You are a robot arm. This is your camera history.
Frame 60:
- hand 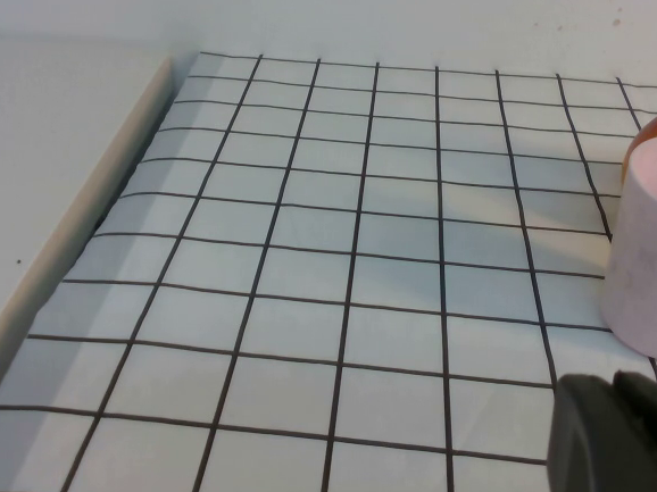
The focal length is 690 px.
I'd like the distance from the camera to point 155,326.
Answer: 32.8 centimeters.
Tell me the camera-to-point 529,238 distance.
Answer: 39.0 centimeters.
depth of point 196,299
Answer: 34.3 centimeters.
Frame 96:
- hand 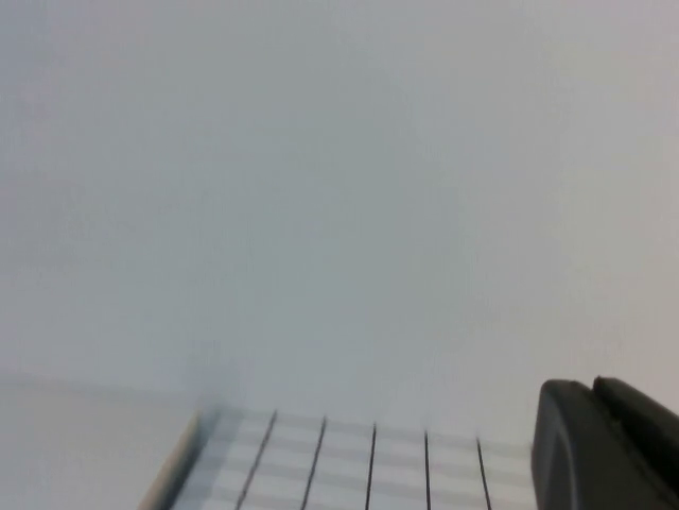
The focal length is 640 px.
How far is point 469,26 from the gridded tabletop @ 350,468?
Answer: 36.6 centimeters.
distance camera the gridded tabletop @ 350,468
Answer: 55.0 centimeters.
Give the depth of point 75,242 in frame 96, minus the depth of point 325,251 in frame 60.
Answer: 19.6 centimeters.
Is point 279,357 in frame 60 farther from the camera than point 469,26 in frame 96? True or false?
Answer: False.
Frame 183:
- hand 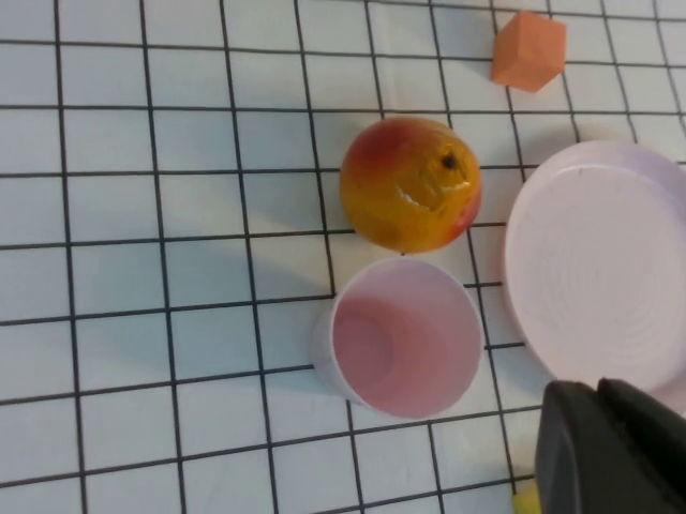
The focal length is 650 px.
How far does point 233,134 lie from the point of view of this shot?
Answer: 40.7 centimeters.
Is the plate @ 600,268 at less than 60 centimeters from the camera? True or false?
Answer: True.
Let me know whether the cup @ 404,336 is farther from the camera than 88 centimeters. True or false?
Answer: False.
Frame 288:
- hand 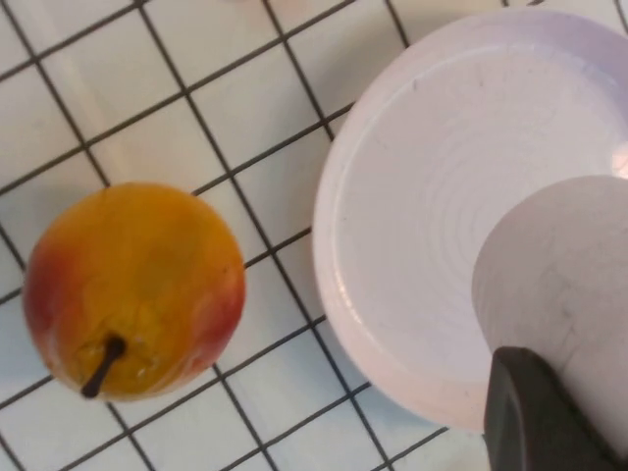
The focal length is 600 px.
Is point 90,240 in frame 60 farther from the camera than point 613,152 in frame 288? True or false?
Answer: True.
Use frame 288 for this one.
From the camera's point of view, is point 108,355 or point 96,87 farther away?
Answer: Point 96,87.
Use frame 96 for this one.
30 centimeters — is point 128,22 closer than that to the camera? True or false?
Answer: False.
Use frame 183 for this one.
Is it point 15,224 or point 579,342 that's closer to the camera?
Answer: Point 15,224.
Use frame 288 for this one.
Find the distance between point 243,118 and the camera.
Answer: 27.3 centimeters.
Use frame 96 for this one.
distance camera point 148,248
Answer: 56.6 centimeters.
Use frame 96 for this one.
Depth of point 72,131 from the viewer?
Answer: 53.7 centimeters.
